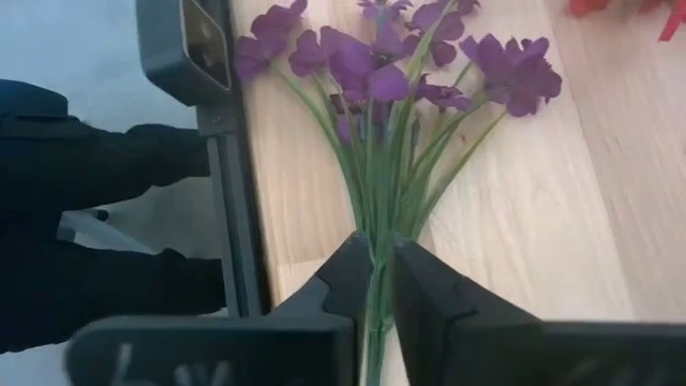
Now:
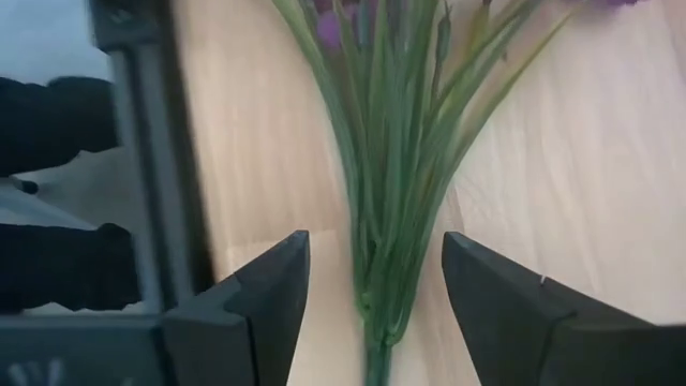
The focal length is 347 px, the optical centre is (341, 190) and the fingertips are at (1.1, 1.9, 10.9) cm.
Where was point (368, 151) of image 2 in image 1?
[370, 202]
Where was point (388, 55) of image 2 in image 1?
[377, 148]
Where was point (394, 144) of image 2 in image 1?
[382, 200]
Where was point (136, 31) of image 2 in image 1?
[223, 125]
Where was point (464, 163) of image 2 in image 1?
[436, 210]
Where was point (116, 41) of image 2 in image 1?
[212, 133]
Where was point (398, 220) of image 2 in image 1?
[390, 248]
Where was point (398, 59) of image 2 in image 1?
[383, 149]
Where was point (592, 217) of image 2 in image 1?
[525, 245]
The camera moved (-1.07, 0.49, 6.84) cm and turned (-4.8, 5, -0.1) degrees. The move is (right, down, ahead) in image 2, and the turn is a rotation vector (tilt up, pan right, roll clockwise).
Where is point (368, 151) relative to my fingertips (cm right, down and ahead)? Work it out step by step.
In image 1: (370, 202)
Lens distortion: small
Without the rotation = (370, 202) rotated by (4.8, -5, 0.1) degrees = (340, 173)
Disparity in x = 340 - 368 = -28 px
Pixels from centre = 340 - 341 = -1 px
Depth = (focal length * move right - pixels from centre * move ahead) / disparity = (347 * (-1.07) - (-1) * 6.84) / (-28) = (-371.29 - (-6.84)) / (-28) = -364.45 / (-28) = 13.0 cm
Right of the camera = (x - centre x) * depth / focal length = (368 - 341) * 13.0 / 347 = 1.0 cm
Down from the camera = (y - centre y) * depth / focal length = (151 - 190) * 13.0 / 347 = -1.5 cm
Offset = (right, down, depth) - fingertips = (1.0, -1.5, 13.0) - (1.1, 1.9, 10.9) = (-0.1, -3.4, 2.1) cm
If I closed now, would that point be between the fingertips? no
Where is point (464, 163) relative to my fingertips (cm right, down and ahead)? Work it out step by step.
In image 1: (436, 210)
Lens distortion: small
Without the rotation = (436, 210) rotated by (4.8, -5, 0.1) degrees = (404, 181)
Disparity in x = 404 - 464 = -60 px
Pixels from centre = 404 - 341 = 63 px
Depth = (focal length * move right - pixels from centre * move ahead) / disparity = (347 * (-1.07) - 63 * 6.84) / (-60) = (-371.29 - 430.92) / (-60) = -802.21 / (-60) = 13.4 cm
Right of the camera = (x - centre x) * depth / focal length = (464 - 341) * 13.4 / 347 = 4.7 cm
Down from the camera = (y - centre y) * depth / focal length = (163 - 190) * 13.4 / 347 = -1.0 cm
Offset = (right, down, depth) - fingertips = (4.7, -1.0, 13.4) - (1.1, 1.9, 10.9) = (3.6, -2.9, 2.5) cm
If I closed now, would that point be between the fingertips? no
